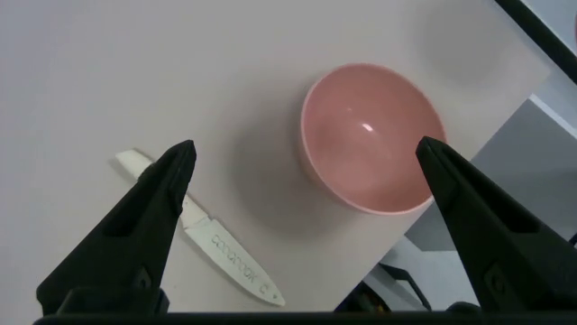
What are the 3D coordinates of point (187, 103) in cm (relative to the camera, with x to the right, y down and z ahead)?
(-10.9, -6.9, 31.9)

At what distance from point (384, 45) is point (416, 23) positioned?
0.250 feet

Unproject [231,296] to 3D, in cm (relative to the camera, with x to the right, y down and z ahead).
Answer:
(-5.2, 11.7, 27.0)

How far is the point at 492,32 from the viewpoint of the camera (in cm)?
47.3

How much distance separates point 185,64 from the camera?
333 mm

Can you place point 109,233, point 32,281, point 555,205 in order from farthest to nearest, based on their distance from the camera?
point 555,205 > point 32,281 > point 109,233

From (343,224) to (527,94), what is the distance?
1.225ft

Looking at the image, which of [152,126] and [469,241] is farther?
[152,126]

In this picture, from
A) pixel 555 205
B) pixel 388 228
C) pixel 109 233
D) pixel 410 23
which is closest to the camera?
pixel 109 233

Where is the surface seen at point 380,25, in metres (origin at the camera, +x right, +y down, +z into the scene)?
(0.131, -0.202, 0.421)

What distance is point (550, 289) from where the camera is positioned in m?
0.066

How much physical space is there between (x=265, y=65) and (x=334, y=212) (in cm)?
19.1

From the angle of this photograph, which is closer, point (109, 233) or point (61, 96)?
point (109, 233)

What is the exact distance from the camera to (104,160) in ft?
0.926

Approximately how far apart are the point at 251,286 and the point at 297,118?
0.183m

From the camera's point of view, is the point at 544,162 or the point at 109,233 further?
the point at 544,162

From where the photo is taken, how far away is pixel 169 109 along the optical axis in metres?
0.312

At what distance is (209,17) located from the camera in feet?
1.182

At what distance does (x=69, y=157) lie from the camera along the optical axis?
0.908 ft

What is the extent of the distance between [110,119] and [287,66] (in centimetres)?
20.3

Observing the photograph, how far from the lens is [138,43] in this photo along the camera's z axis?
328 mm

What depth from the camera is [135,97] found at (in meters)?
0.309

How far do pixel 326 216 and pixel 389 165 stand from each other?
0.089m
